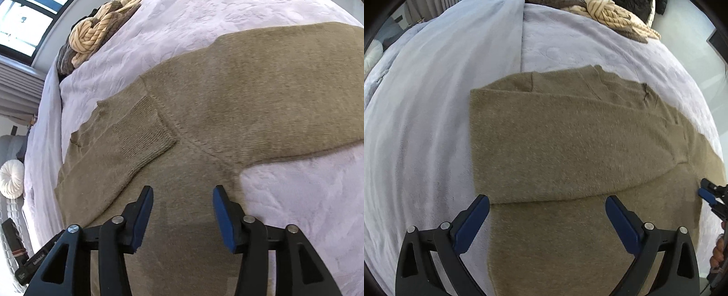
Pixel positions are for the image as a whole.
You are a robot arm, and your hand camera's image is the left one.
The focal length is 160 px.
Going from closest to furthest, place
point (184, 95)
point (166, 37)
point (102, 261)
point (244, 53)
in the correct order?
point (102, 261), point (244, 53), point (184, 95), point (166, 37)

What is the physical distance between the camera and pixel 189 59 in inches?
6.54

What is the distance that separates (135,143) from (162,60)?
121 millimetres

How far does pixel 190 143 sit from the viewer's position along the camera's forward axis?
0.485ft

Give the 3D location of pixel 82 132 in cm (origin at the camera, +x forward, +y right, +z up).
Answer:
(27.8, -20.7, 3.3)

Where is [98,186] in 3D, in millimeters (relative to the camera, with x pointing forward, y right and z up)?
(214, -131, -59)

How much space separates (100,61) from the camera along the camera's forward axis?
11.01 inches

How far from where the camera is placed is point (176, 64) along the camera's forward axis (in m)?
0.177

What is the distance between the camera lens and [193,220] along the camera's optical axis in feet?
0.430

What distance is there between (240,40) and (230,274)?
0.226 meters

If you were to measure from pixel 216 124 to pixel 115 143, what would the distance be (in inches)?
5.61

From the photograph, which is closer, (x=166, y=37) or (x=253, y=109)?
(x=253, y=109)

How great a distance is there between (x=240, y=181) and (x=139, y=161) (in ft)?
0.367

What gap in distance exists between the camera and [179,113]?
0.528ft

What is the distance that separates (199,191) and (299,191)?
8.5 cm

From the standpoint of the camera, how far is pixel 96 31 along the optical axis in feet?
1.104

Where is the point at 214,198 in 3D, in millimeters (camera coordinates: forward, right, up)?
(108, 23, -37)

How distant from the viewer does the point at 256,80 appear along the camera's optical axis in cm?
12.0

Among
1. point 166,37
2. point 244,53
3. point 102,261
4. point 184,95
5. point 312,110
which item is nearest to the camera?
point 102,261

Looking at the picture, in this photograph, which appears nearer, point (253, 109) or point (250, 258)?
point (250, 258)

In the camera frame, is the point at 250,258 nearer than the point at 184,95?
Yes

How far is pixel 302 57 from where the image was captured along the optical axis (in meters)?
0.095

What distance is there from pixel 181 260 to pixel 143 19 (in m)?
0.425
